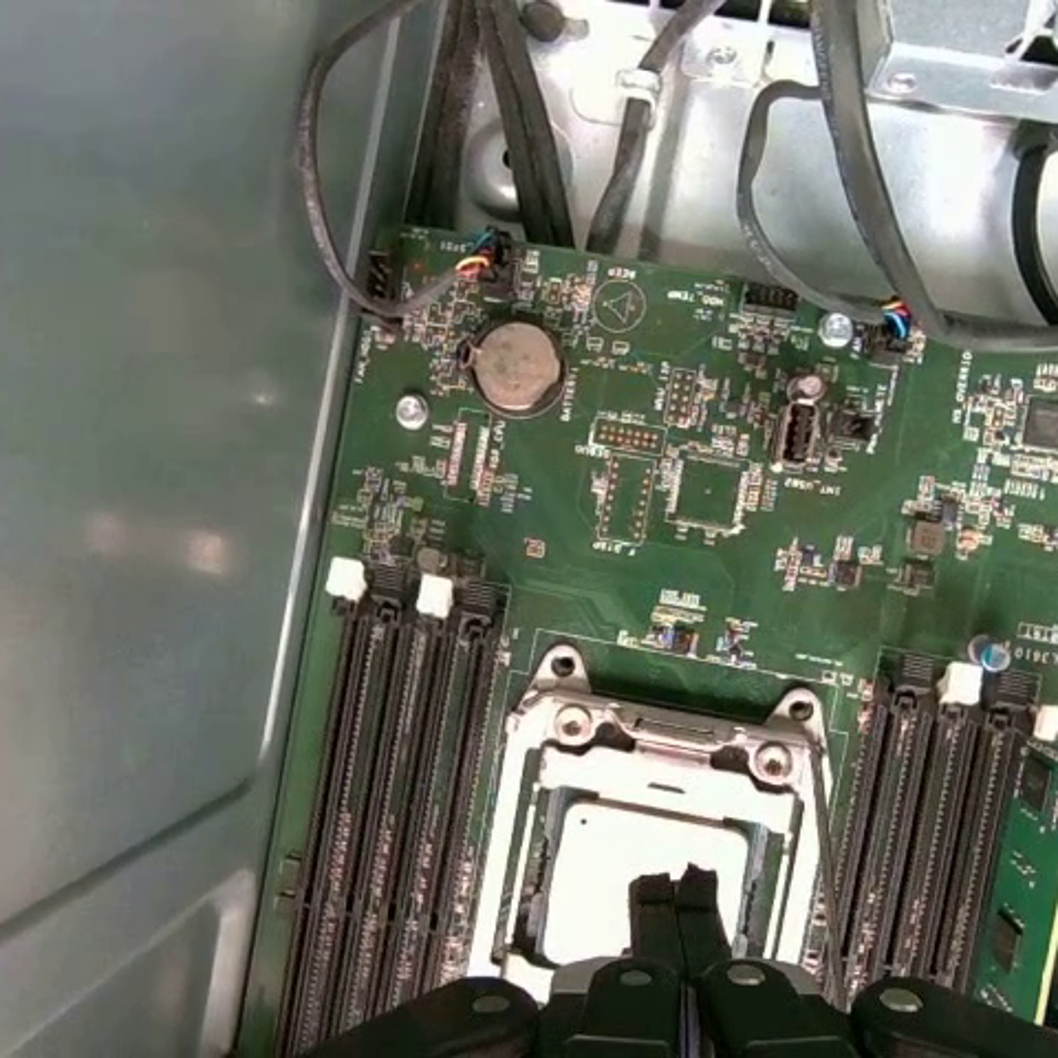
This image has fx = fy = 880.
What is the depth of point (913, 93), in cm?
13.1
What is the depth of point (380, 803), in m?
0.205
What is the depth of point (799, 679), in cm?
20.3
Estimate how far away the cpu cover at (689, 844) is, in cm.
20.3
